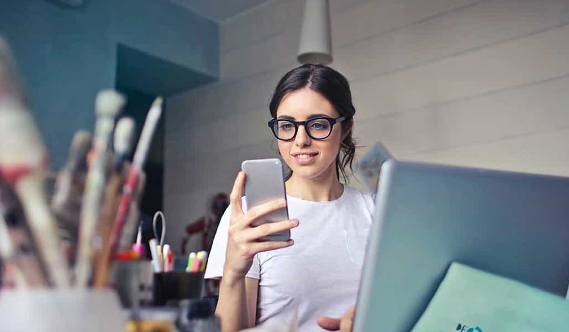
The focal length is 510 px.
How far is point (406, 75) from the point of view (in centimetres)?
297

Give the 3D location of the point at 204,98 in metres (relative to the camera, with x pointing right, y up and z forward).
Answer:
(-0.64, 0.54, 4.12)

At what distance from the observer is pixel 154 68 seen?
3777 mm

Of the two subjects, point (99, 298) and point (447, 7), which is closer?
point (99, 298)

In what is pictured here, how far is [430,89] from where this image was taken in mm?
2855

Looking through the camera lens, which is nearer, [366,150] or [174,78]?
[366,150]

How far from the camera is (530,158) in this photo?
2.46 m

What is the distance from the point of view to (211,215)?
3.74 meters

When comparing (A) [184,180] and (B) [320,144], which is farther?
(A) [184,180]

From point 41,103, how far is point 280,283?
2.15 m

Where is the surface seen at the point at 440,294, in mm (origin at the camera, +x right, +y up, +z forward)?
(210, -173, 687)

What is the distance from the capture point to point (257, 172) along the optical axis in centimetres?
104

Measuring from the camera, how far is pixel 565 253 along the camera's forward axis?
850mm

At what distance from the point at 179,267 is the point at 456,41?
1958 mm

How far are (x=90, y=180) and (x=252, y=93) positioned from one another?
337cm

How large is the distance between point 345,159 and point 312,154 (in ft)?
1.93

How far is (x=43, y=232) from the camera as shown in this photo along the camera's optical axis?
41 centimetres

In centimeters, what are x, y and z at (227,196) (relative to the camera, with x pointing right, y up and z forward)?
(-41, -22, 372)

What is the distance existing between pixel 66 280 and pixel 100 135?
13 centimetres

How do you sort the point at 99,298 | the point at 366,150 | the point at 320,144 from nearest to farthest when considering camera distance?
the point at 99,298 → the point at 320,144 → the point at 366,150

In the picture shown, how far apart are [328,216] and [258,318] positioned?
1.16 feet

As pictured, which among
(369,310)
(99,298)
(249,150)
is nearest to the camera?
(99,298)

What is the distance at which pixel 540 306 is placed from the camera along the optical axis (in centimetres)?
66
